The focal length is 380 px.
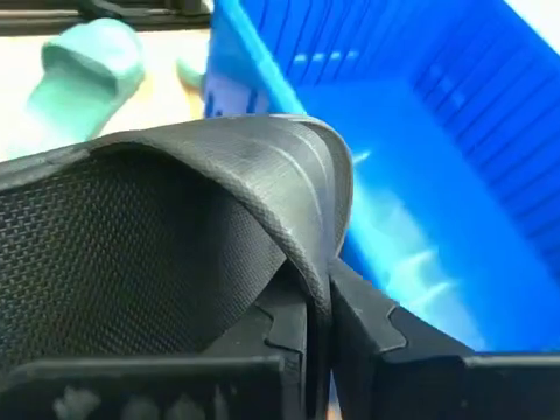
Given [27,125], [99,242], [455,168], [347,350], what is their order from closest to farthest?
[347,350], [99,242], [27,125], [455,168]

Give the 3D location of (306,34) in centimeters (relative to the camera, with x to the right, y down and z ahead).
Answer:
(3.6, -23.7, 51.0)

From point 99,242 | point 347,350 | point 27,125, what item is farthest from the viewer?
point 27,125

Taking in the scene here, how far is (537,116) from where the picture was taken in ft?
1.66

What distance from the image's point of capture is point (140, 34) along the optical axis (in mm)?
576

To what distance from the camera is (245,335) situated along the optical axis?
0.06 metres

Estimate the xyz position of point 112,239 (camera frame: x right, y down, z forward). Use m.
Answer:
(-0.047, 0.008, 0.107)

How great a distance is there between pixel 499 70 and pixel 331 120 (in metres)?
0.25

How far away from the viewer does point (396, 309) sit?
73 millimetres

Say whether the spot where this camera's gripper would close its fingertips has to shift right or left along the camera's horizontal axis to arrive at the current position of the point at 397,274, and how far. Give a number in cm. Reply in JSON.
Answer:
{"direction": "right", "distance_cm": 13.2}

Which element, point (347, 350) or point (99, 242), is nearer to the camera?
point (347, 350)

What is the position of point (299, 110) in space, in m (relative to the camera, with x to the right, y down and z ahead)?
(0.015, -0.075, 0.285)

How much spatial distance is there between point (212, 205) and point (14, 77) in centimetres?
49.7

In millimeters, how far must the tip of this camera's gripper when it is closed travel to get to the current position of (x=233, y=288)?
42

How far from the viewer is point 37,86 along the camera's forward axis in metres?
0.46

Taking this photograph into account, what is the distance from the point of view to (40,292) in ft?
0.32

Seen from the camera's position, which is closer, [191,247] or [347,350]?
[347,350]

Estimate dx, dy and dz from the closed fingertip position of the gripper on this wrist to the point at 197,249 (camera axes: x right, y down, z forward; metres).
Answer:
(-0.039, -0.005, 0.016)

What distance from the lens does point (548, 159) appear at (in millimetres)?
505

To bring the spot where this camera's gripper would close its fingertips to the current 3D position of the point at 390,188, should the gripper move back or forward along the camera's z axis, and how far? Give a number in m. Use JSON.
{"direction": "forward", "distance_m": 0.431}

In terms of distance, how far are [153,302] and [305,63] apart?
0.51 metres

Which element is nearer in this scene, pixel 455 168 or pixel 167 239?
pixel 167 239

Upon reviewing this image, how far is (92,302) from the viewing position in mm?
107

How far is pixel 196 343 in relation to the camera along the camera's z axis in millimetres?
129

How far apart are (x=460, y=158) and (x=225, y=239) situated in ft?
1.91

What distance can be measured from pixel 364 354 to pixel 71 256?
0.261 ft

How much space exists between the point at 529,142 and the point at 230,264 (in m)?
0.55
